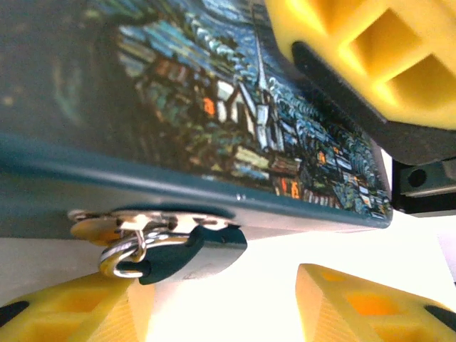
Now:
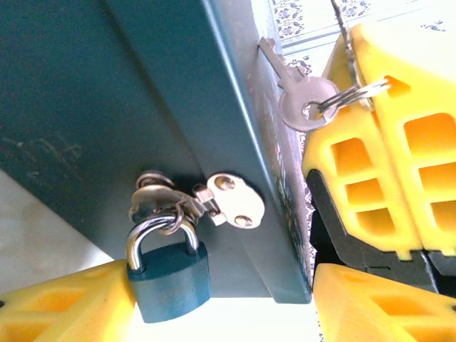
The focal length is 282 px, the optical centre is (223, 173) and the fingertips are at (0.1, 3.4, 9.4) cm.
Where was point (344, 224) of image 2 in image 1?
[376, 107]
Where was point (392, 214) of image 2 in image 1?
[445, 61]
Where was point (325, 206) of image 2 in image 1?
[336, 91]
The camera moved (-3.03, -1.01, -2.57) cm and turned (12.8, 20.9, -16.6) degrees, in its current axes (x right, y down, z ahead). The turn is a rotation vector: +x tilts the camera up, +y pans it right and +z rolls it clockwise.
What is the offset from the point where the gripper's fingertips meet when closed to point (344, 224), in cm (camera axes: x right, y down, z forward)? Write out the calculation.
Match in image 1: (376, 107)
Lens distortion: small
With the camera's turn undone = (376, 107) rotated by (-12.8, -20.9, 16.6) degrees = (262, 201)
Disparity in x = 262 - 344 = -82 px
Pixels from centre = 262 - 223 = 39 px
Depth = (focal length * move right - pixels from centre * move ahead) / disparity = (282 * (-3.03) - 39 * (-2.57)) / (-82) = (-854.46 - (-100.23)) / (-82) = -754.23 / (-82) = 9.2 cm
Right of the camera = (x - centre x) * depth / focal length = (344 - 223) * 9.2 / 282 = 3.9 cm
Down from the camera = (y - centre y) * depth / focal length = (224 - 173) * 9.2 / 282 = 1.7 cm
Offset = (right, down, depth) - fingertips = (3.9, 1.7, 9.2) - (0.1, 3.4, 9.4) = (3.8, -1.7, -0.2) cm
Would the fingertips close on that exact spot? maybe
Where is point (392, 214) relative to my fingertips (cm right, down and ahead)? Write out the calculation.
Match in image 1: (445, 61)
Lens distortion: small
With the camera's turn undone = (445, 61) rotated by (-12.8, -20.9, 16.6) degrees = (316, 182)
Disparity in x = 316 - 392 = -76 px
Pixels from centre = 316 - 223 = 93 px
Depth = (focal length * move right - pixels from centre * move ahead) / disparity = (282 * (-3.03) - 93 * (-2.57)) / (-76) = (-854.46 - (-239.01)) / (-76) = -615.45 / (-76) = 8.1 cm
Right of the camera = (x - centre x) * depth / focal length = (392 - 223) * 8.1 / 282 = 4.9 cm
Down from the camera = (y - centre y) * depth / focal length = (214 - 173) * 8.1 / 282 = 1.2 cm
Offset = (right, down, depth) - fingertips = (4.9, 1.2, 8.1) - (0.1, 3.4, 9.4) = (4.8, -2.2, -1.3) cm
Would the fingertips close on that exact spot? no
